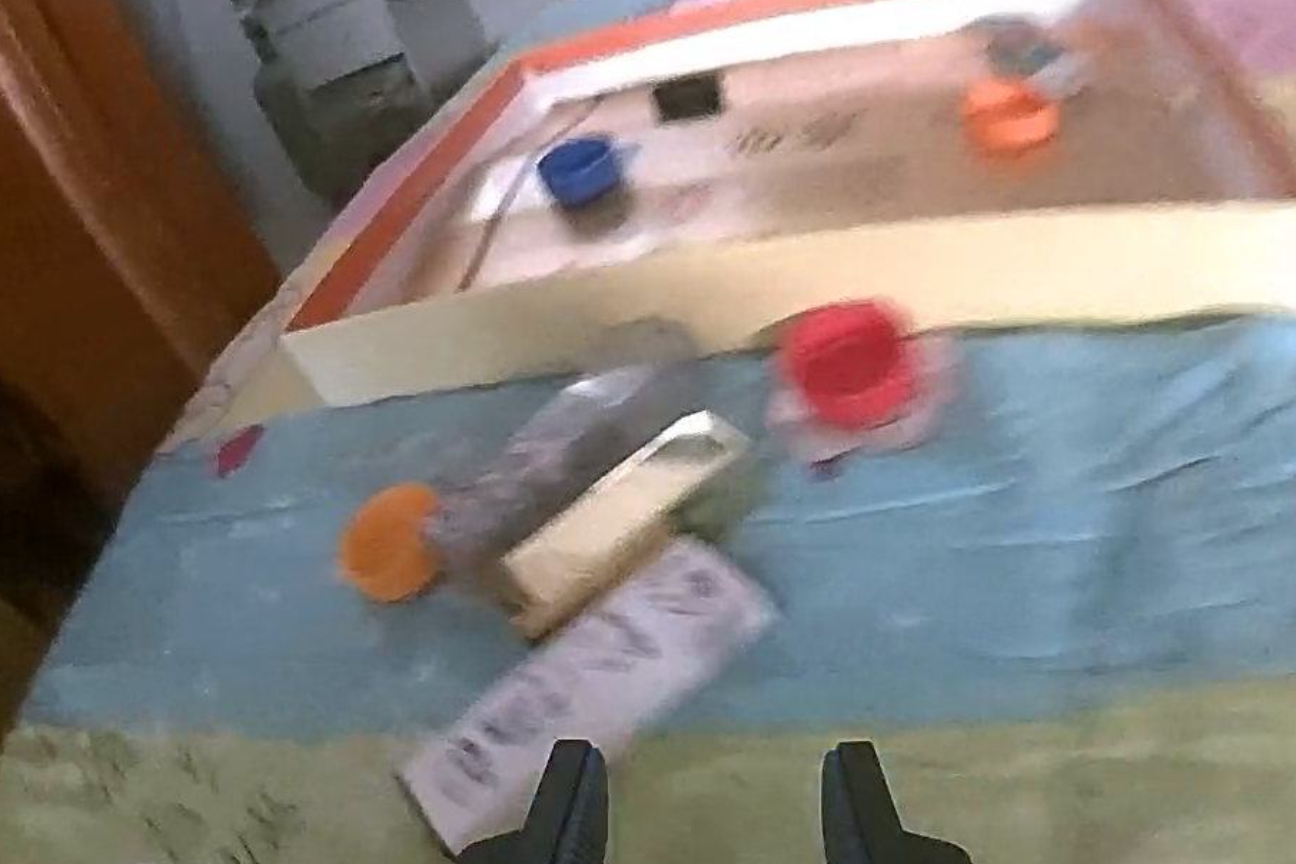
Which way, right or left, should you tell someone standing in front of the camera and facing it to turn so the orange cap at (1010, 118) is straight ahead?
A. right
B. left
B.
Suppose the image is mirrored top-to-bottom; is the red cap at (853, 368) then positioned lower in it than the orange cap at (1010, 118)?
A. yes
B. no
B.
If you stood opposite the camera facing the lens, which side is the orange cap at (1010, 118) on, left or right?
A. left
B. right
A.
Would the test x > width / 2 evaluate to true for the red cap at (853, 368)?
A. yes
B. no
A.
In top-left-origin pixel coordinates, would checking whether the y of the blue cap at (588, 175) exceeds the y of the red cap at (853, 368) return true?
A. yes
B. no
B.
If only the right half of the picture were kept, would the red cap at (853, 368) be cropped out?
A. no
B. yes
A.
